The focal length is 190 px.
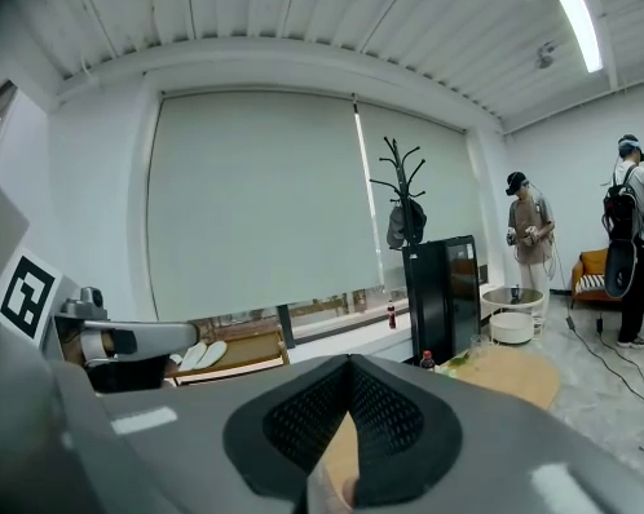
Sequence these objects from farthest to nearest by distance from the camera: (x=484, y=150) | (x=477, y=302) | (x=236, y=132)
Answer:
1. (x=484, y=150)
2. (x=236, y=132)
3. (x=477, y=302)

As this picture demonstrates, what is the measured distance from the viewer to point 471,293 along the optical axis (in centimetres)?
108.3

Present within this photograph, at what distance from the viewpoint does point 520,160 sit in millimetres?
1852

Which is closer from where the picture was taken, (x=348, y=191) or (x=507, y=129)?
(x=348, y=191)

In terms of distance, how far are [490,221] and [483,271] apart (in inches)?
25.86

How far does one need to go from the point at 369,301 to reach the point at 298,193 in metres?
1.053

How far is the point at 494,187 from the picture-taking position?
1785mm

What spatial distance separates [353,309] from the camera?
1.591 m

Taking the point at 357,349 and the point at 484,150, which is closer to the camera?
the point at 357,349

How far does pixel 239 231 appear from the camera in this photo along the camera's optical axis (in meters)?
1.299

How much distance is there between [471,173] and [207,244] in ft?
9.425

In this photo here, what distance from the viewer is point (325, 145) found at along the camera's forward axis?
1.468 metres

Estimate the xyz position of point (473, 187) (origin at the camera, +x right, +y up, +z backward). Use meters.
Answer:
(1.855, 0.883, -1.922)

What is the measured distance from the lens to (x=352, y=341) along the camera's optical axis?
1.355 meters

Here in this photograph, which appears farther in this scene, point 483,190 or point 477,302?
point 483,190

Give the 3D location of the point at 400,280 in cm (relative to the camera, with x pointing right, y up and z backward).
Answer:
(67.3, -20.8, -159.7)

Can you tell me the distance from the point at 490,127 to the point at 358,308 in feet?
9.969

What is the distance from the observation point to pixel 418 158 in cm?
170.0

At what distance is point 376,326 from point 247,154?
1676mm

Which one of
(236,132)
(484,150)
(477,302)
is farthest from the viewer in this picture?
(484,150)

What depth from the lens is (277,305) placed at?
4.411 ft

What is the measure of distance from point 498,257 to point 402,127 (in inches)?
74.94

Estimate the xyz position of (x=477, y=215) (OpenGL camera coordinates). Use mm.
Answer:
(1882, 531, -1917)
